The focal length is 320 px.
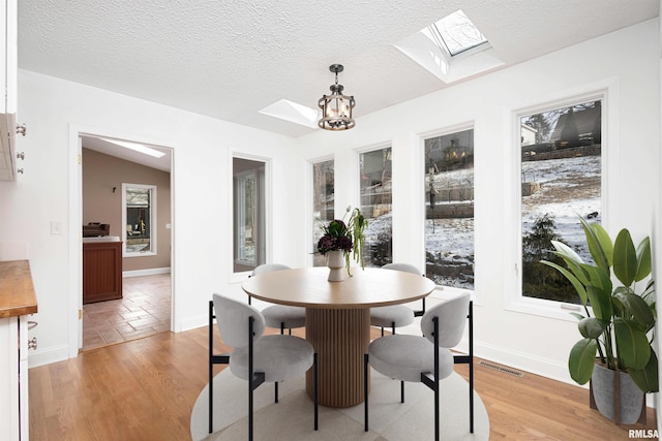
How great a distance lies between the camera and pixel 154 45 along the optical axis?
235cm

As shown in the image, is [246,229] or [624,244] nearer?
[624,244]

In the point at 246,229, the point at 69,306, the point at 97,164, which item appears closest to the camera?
the point at 69,306

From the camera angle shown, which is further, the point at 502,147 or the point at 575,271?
the point at 502,147

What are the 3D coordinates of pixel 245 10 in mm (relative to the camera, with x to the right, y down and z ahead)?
(-530, -1305, 1989)

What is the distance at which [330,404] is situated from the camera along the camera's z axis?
6.81ft

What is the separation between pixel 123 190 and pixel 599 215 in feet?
27.1

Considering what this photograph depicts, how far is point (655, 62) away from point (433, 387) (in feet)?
8.10

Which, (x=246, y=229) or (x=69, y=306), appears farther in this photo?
(x=246, y=229)

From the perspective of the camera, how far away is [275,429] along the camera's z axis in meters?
1.88

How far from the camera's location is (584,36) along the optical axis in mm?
2273

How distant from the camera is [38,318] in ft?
9.07

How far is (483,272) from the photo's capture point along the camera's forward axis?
2881 millimetres

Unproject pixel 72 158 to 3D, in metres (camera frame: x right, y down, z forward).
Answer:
(-2.37, -0.57, 2.95)

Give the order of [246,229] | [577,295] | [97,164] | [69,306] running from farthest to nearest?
1. [97,164]
2. [246,229]
3. [69,306]
4. [577,295]

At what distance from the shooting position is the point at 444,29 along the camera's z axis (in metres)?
2.70

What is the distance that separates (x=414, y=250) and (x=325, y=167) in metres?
1.91

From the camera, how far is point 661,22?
1666 mm

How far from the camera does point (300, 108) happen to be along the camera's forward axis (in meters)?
4.19

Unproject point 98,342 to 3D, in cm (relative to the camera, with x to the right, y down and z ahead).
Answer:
(-236, 124, 325)

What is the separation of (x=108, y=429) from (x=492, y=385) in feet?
8.36

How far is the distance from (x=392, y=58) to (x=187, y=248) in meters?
2.93

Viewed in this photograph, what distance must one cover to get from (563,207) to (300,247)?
3.24 meters
